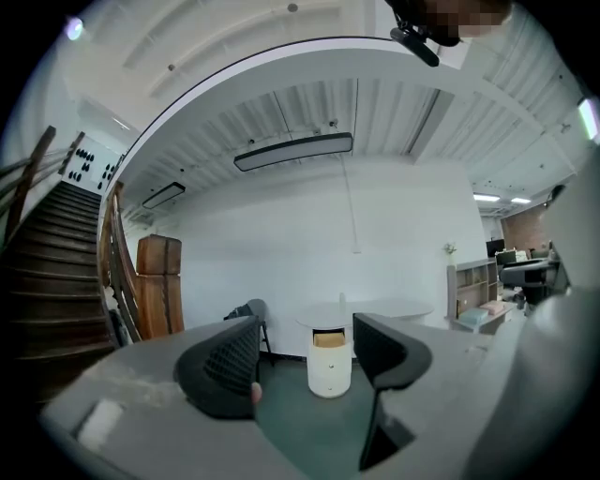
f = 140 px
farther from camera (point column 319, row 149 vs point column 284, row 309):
point column 284, row 309
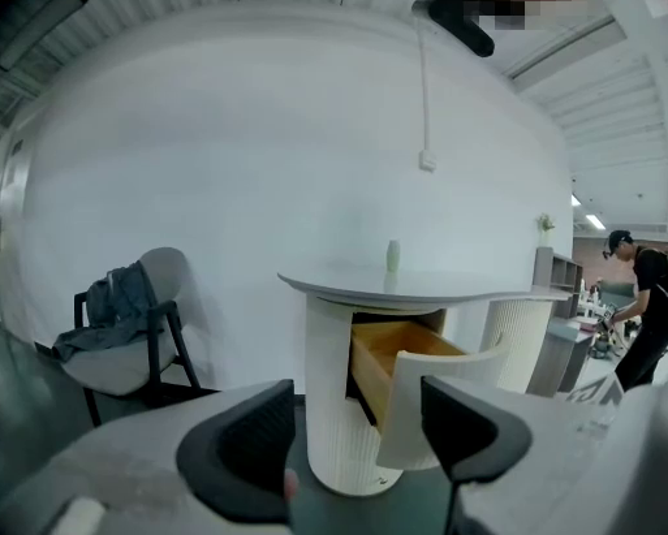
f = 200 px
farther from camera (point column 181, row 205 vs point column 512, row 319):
point column 181, row 205
